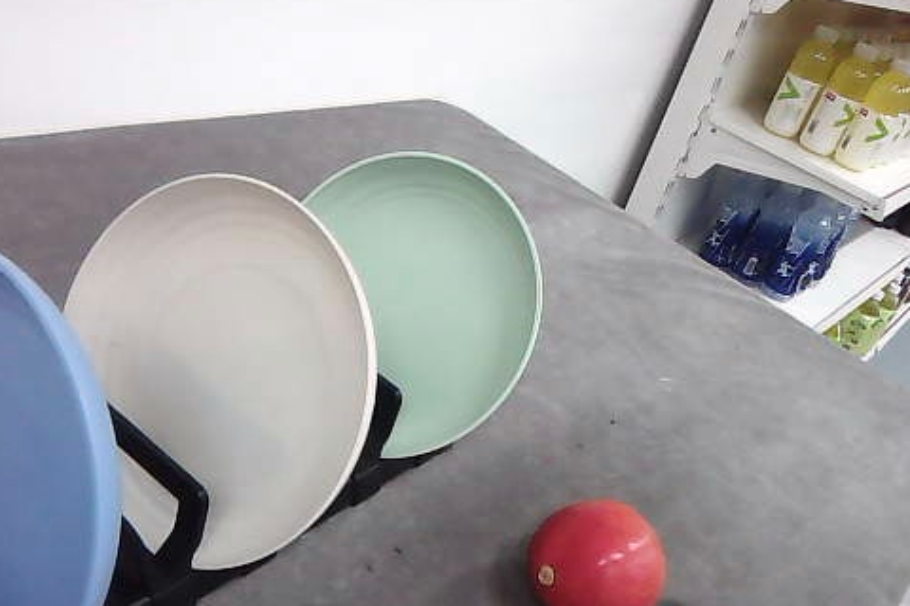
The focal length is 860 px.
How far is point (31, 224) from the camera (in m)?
0.664
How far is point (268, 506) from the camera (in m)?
0.451
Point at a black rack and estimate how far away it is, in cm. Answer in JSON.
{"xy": [156, 588], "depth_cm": 43.2}
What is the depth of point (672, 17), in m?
1.503
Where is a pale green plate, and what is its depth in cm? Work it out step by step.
Position in the image: (438, 245)
Edges: (398, 153), (481, 421)
Size in pixels = √((481 - 398)² + (421 - 153)²) = 281 px
True size ≈ 18.8 cm
Depth = focal length × true size / size in pixels = 860 × 18.8 / 281 = 57.5 cm
